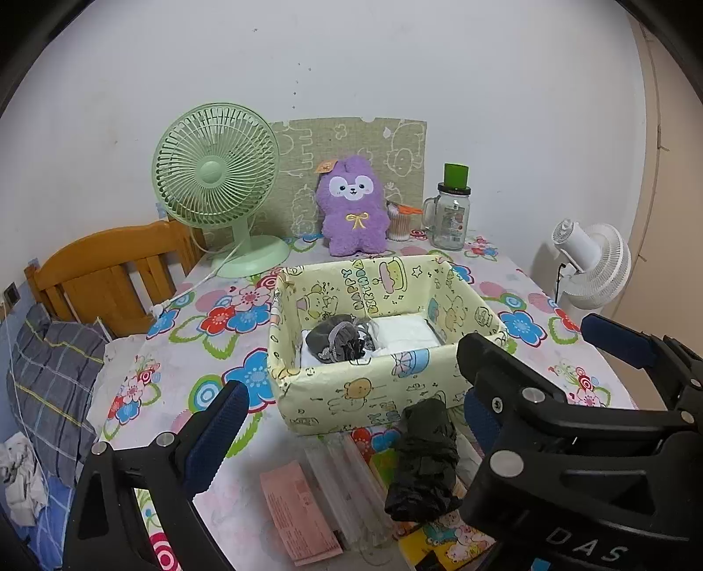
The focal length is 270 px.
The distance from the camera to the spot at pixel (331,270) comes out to twelve inches.
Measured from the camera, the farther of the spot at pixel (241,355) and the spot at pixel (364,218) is the spot at pixel (364,218).
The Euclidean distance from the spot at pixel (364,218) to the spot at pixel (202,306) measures thirteen inches.
